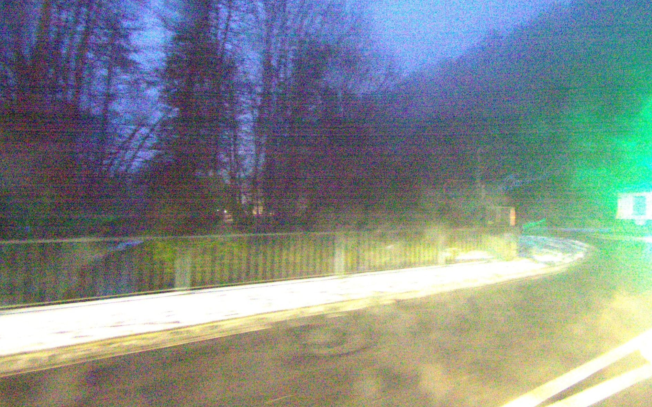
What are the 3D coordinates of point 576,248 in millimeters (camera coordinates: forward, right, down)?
(12050, 8953, 1551)

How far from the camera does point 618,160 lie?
48.8 m

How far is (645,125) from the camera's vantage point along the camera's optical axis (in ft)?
150

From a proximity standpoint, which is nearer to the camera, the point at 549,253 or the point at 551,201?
the point at 549,253

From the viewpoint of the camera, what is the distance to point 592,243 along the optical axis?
50.3 feet

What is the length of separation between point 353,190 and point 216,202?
15795mm

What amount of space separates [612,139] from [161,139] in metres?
59.6

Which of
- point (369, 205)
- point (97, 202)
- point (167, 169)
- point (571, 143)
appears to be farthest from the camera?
point (571, 143)

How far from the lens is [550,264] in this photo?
9.26 meters

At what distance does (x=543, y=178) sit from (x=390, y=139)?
4764cm

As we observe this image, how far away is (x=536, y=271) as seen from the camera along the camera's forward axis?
8.67 meters

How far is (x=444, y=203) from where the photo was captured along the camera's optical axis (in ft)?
63.5

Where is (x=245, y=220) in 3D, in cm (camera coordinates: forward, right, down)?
(1556, -372, 77)

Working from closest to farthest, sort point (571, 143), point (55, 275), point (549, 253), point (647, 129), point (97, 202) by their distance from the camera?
1. point (549, 253)
2. point (55, 275)
3. point (97, 202)
4. point (647, 129)
5. point (571, 143)

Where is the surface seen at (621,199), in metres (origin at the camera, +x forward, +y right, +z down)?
(35.09, 30.76, -0.44)

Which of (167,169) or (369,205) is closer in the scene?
(167,169)

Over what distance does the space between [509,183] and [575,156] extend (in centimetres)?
1017

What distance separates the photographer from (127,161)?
29.8 m

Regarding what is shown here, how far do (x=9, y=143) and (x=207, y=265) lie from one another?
20.1ft

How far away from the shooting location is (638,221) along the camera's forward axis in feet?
107

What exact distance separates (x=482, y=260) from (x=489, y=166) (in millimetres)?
50247

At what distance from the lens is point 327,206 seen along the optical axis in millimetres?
16499

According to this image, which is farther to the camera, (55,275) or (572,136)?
(572,136)
